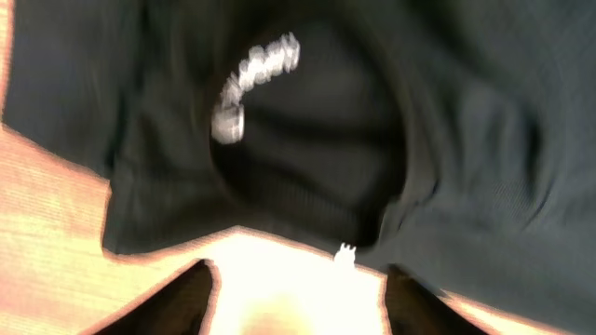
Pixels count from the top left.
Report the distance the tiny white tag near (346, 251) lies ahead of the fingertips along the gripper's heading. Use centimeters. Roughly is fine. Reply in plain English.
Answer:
About 7 cm.
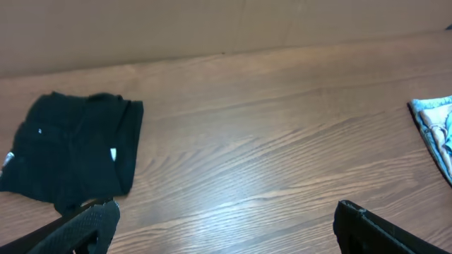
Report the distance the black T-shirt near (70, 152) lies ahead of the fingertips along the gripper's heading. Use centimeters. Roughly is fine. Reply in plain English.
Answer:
About 27 cm.
